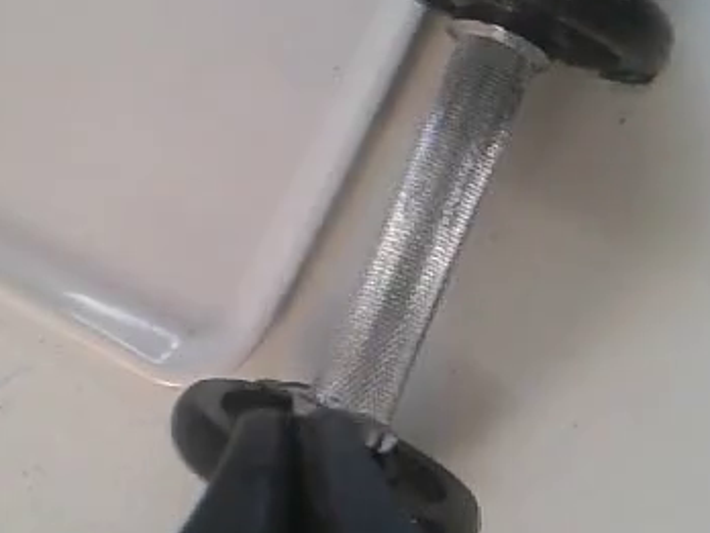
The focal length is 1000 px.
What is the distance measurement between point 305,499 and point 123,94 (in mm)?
306

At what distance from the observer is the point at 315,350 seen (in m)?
0.345

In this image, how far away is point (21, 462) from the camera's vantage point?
1.160 feet

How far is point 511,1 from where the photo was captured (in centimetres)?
27.7

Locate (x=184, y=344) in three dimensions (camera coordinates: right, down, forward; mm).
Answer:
(-60, 27, 351)

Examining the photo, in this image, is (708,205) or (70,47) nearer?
(708,205)

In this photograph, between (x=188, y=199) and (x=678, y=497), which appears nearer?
(x=678, y=497)

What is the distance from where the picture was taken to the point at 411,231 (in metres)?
0.301

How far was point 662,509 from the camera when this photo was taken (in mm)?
313

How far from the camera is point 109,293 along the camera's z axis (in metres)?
0.360

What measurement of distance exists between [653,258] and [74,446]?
0.674 feet

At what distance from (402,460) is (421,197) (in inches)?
3.03

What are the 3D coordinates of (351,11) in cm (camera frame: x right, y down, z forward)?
(-0.1, -9.4, 36.5)

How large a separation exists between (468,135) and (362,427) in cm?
9.1

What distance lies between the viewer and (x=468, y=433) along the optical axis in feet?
1.074

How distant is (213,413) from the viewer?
281mm
